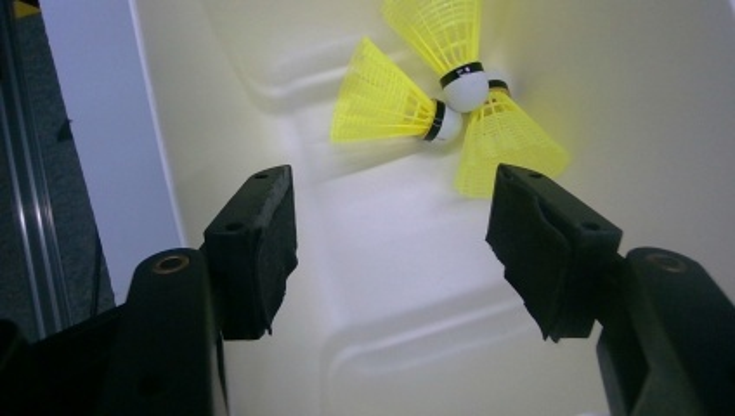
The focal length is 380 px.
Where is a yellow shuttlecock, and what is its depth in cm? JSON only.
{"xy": [507, 139], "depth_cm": 20.6}
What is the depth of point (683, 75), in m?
0.138
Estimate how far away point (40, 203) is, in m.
0.923
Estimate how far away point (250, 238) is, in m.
0.076
